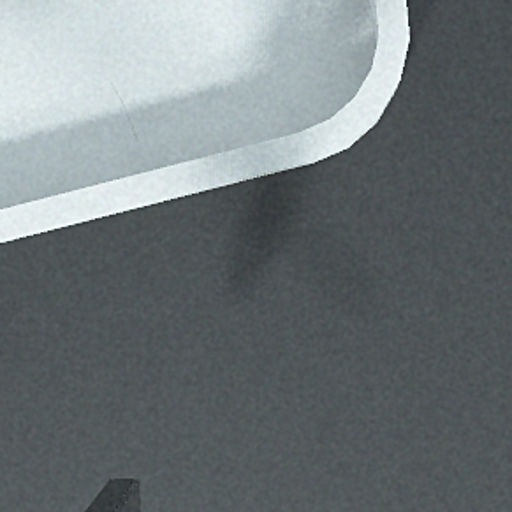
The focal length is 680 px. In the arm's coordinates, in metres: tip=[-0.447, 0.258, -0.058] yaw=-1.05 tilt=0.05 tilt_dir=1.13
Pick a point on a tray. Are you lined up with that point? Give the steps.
Tray: at (146, 6)
Spot straight below the gripper: (350, 432)
Error right in the image ≈ -0.055 m
Error up in the image ≈ 0.121 m
Image right, in the arm's axes = (cos(yaw), sin(yaw)) = (cos(-1.05), sin(-1.05)) = (0.498, -0.867)
Image up, in the arm's axes = (-sin(yaw), cos(yaw)) = (0.867, 0.498)
Move = error right × image right + error up × image up = -0.055 × (0.498, -0.867) + 0.121 × (0.867, 0.498) = (0.078, 0.108) m
New position = tip + move = (-0.447, 0.258) + (0.078, 0.108) = (-0.369, 0.366) m
Length of the move = √(0.078² + 0.108²) = 0.133 m
Lined up (within 0.02 m)? 0.133 ≥ 0.02, so no
